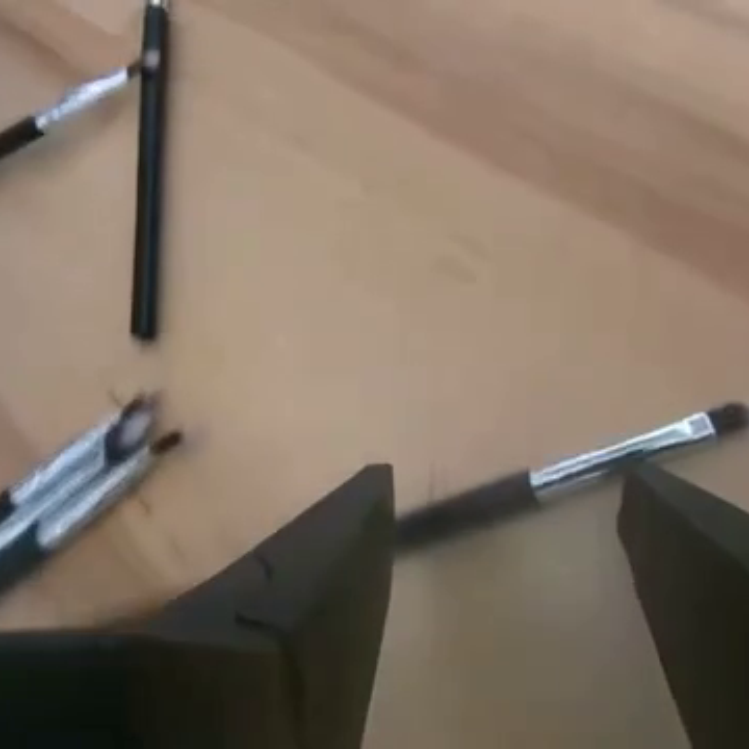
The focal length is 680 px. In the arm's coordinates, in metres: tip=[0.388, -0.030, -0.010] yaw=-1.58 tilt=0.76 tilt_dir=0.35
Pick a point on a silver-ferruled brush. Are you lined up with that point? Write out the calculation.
Silver-ferruled brush: at (614, 458)
Going straight down, the gripper lands at: (525, 497)
Error right in the picture: about 0.015 m
Error up in the picture: about 0.006 m
Picture right, in the arm's axes = (cos(yaw), sin(yaw)) = (cos(-1.58), sin(-1.58)) = (-0.009, -1.000)
Picture up, in the arm's axes = (-sin(yaw), cos(yaw)) = (1.000, -0.009)
Move = error right * picture right + error up * picture up = 0.015 * (-0.009, -1.000) + 0.006 * (1.000, -0.009) = (0.006, -0.015) m
Target = tip + move = (0.388, -0.030) + (0.006, -0.015) = (0.394, -0.045) m
Distance to move = sqrt(0.006^2 + (-0.015)^2) = 0.016 m
Lined up (within 0.02 m)? 0.016 < 0.02, so yes
